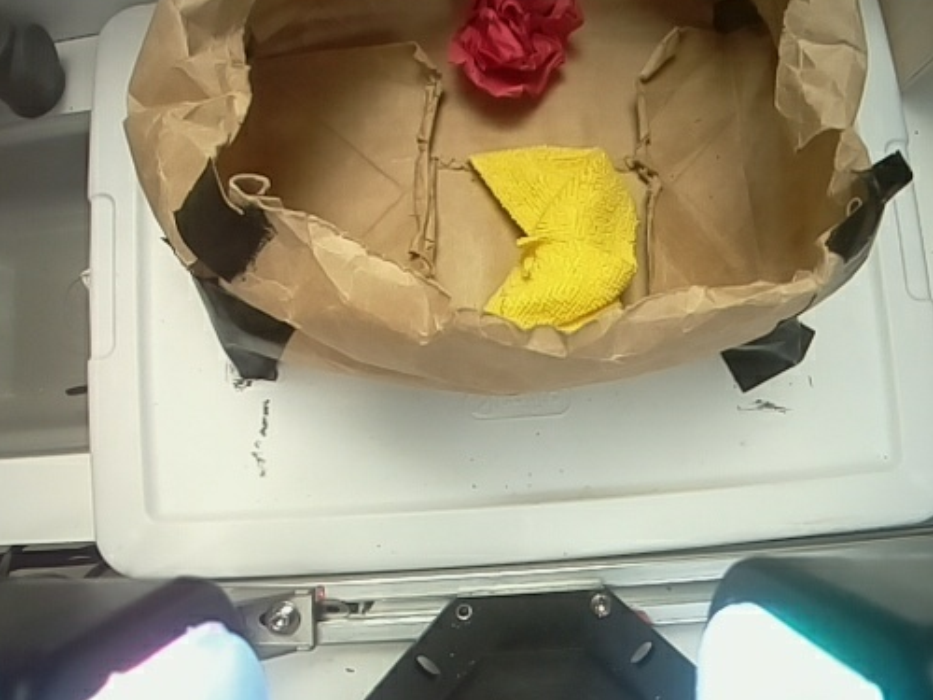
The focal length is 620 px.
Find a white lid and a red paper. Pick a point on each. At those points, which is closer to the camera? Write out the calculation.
White lid: at (506, 475), depth ≈ 29.3 cm
Red paper: at (514, 23), depth ≈ 26.5 cm
Compare the depths: 26.5 < 29.3
Answer: red paper
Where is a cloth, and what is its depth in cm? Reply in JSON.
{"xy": [566, 234], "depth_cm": 26.3}
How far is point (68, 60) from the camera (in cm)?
32.3
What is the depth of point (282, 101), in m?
0.302
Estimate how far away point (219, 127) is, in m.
0.193
